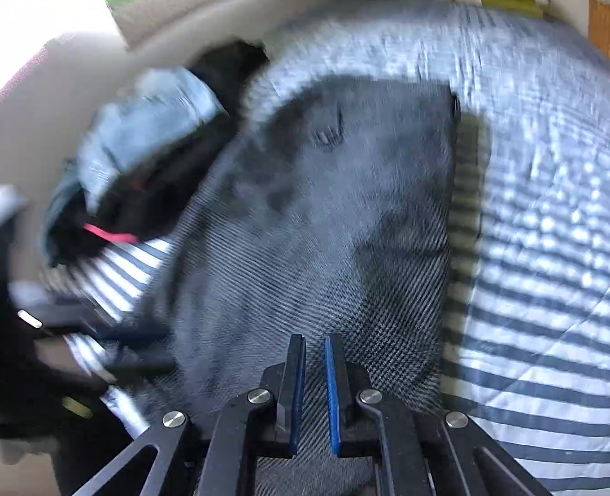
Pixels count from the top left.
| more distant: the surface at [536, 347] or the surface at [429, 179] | the surface at [429, 179] |
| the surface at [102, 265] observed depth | 328 millimeters |
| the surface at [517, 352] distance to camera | 138 millimeters |
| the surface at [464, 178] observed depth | 220 millimeters |
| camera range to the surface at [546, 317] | 140 millimeters |
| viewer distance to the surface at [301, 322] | 178 millimeters |
